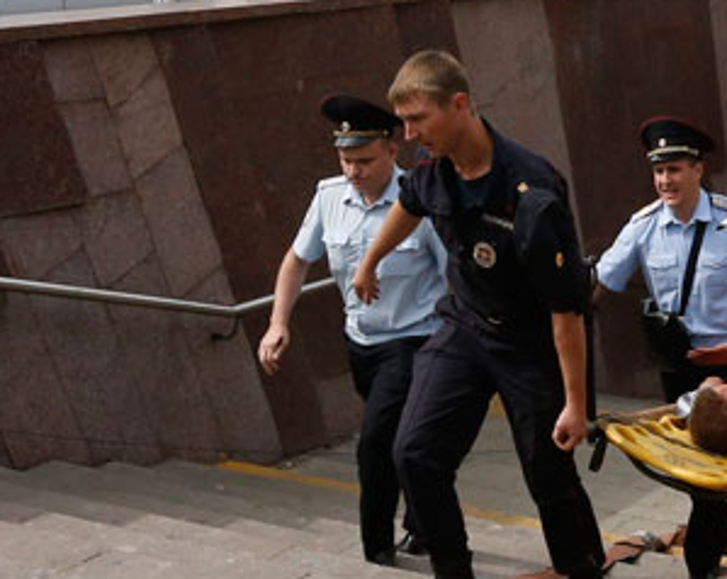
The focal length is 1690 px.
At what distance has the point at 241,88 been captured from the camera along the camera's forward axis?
804cm

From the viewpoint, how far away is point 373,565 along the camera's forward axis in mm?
5627

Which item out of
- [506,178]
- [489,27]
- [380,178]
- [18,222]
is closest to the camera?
[506,178]

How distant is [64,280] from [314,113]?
181 centimetres

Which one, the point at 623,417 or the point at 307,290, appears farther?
the point at 307,290

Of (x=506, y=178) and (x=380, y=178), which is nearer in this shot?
(x=506, y=178)

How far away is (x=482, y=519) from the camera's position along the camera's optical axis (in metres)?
7.08

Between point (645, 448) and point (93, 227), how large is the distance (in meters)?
3.12

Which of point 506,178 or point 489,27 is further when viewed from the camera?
point 489,27

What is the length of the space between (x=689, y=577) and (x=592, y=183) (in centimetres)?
529

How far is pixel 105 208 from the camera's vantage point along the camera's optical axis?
291 inches

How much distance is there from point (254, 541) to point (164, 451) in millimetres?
1696

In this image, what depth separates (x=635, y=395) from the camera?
37.4 ft

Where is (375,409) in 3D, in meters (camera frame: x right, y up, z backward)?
(0.04, -0.42, -5.91)

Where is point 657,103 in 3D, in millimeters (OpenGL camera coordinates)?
(2045, 1291, -11624)

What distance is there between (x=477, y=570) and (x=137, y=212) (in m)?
2.44

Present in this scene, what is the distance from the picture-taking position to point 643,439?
514cm

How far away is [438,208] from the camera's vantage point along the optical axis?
15.8 ft

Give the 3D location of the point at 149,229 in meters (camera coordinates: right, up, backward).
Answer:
(-0.95, 0.27, -7.59)

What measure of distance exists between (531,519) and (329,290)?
5.92ft

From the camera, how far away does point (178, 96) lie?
305 inches

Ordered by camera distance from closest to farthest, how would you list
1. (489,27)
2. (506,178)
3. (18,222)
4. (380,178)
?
1. (506,178)
2. (380,178)
3. (18,222)
4. (489,27)

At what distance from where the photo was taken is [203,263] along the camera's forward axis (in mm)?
7843
